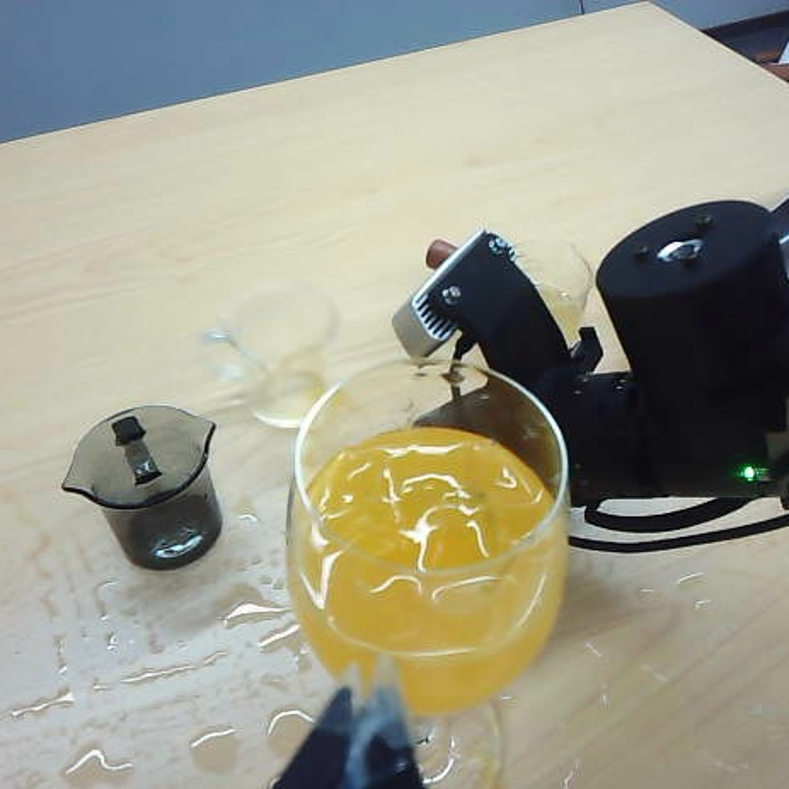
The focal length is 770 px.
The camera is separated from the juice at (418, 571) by 18.6 cm.
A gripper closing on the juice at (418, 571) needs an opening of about 7.2 cm.
